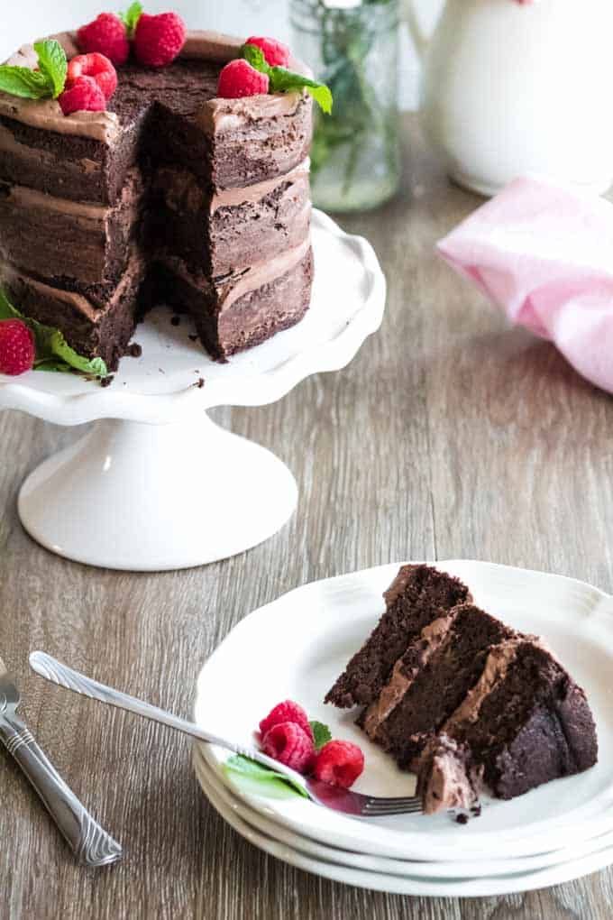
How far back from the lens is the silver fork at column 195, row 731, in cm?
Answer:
78.7 cm
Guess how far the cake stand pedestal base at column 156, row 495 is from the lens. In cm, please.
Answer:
101.1 cm
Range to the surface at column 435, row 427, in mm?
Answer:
1131 mm
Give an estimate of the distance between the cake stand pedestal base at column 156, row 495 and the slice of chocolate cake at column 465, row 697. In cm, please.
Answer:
24.4 cm
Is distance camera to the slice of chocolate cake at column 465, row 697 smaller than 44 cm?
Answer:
no
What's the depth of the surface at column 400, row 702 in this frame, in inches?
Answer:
33.3 in
